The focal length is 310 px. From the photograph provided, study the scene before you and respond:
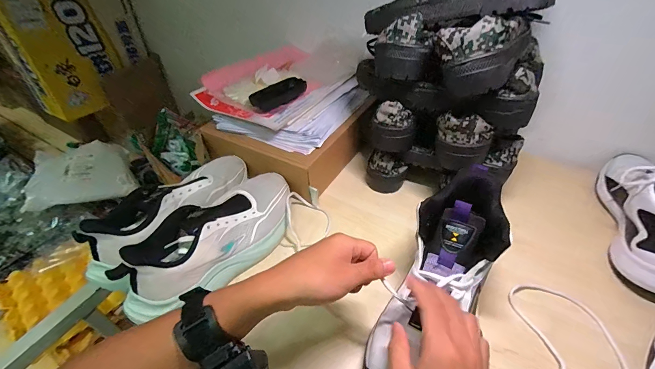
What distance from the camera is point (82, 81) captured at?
41.01 inches

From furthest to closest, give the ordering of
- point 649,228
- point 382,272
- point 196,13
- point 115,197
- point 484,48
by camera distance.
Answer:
1. point 196,13
2. point 115,197
3. point 649,228
4. point 484,48
5. point 382,272

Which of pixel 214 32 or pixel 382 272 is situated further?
pixel 214 32

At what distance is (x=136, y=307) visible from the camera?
0.372 metres

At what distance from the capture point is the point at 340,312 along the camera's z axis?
404 millimetres

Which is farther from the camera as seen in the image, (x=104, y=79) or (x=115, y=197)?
(x=104, y=79)

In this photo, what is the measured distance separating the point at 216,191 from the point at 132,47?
94.6 centimetres

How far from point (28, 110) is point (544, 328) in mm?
2384

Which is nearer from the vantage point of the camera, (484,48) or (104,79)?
(484,48)

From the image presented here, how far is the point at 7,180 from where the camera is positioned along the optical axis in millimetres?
1080

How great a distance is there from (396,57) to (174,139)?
2.060 feet

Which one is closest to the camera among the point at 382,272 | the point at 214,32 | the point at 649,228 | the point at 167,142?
the point at 382,272

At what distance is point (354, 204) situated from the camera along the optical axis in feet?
1.834

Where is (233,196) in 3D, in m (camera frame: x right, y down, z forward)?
(-0.146, 0.019, 0.482)

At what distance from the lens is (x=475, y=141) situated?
1.387 feet

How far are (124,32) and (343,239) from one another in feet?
3.869

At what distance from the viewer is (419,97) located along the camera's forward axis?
1.486 feet

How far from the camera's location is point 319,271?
293 mm

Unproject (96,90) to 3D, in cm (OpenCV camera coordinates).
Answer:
(-83.2, -33.8, 111.4)

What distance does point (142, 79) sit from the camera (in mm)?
1236

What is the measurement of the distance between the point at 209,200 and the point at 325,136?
0.716ft

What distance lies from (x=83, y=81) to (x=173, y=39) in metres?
0.332

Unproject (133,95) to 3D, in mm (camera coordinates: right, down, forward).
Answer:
(-803, -368, 1283)
